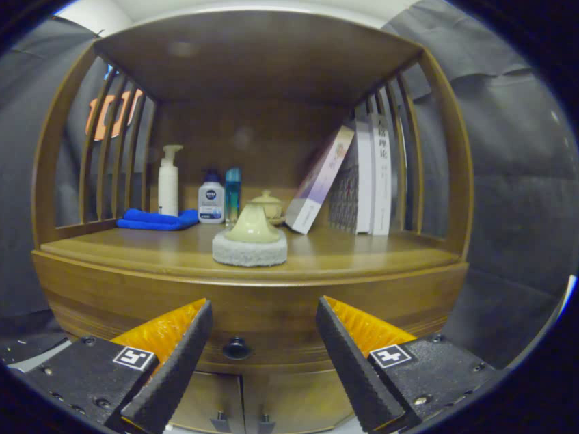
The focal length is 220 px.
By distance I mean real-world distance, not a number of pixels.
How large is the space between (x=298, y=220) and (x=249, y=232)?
0.19 m

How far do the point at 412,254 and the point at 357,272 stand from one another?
10.4 cm

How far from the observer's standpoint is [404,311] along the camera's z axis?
0.602ft

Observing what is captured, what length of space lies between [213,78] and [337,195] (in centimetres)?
41.3

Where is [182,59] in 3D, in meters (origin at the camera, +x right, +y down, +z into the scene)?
(-0.183, -0.338, 0.262)

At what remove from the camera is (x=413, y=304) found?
18.5 centimetres

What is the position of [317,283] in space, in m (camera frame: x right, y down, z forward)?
(0.024, 0.062, 0.171)

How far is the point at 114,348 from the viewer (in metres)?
0.05

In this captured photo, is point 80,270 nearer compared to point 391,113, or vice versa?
point 80,270

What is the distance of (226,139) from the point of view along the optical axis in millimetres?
493

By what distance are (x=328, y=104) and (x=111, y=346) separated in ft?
2.12

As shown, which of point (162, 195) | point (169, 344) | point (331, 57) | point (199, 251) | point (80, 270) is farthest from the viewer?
point (162, 195)

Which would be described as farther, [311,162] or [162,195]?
[311,162]

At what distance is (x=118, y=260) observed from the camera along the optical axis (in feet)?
0.52

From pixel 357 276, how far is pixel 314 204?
0.21 m

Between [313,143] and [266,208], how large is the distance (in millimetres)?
236

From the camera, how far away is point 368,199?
1.284 ft

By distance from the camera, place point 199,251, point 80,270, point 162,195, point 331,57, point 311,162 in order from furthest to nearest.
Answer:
point 311,162 → point 162,195 → point 331,57 → point 199,251 → point 80,270

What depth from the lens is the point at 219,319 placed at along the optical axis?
153 mm

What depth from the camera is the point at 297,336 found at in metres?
0.16

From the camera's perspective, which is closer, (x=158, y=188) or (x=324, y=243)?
(x=324, y=243)

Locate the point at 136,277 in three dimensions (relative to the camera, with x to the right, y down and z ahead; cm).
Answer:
(-12.5, 5.9, 14.4)

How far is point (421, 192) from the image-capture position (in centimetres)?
30.9
